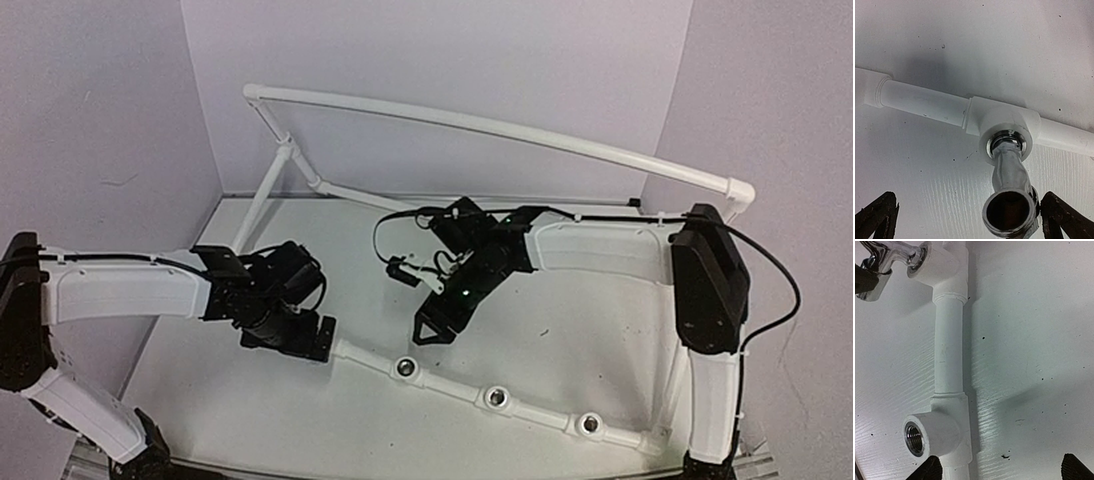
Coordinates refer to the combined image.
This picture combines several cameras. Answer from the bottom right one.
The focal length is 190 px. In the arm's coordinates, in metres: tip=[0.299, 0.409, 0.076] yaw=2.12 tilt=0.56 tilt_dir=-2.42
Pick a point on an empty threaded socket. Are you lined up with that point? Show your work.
Empty threaded socket: at (916, 438)
Spot straight below the gripper: (1013, 431)
Gap right in the picture ≈ -0.069 m
Gap up in the picture ≈ 0.004 m
Picture right, in the arm's axes = (cos(yaw), sin(yaw)) = (cos(2.12), sin(2.12)) = (-0.522, 0.853)
Picture up, in the arm's axes = (-sin(yaw), cos(yaw)) = (-0.853, -0.522)
Move = gap right × picture right + gap up × picture up = -0.069 × (-0.522, 0.853) + 0.004 × (-0.853, -0.522) = (0.033, -0.061) m
Goal = tip + move = (0.299, 0.409) + (0.033, -0.061) = (0.332, 0.348) m
Distance to move = √(0.033² + (-0.061)²) = 0.069 m
Lined up (within 0.02 m)? 0.069 ≥ 0.02, so no
